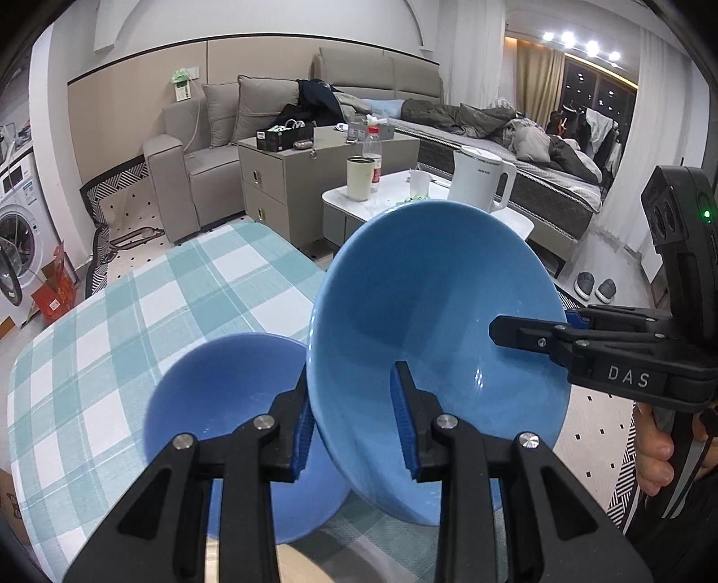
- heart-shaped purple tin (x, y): no heart-shaped purple tin in this image
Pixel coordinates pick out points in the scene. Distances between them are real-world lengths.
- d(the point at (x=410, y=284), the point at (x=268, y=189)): 943mm
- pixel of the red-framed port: no red-framed port visible
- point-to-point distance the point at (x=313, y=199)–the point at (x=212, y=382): 843mm
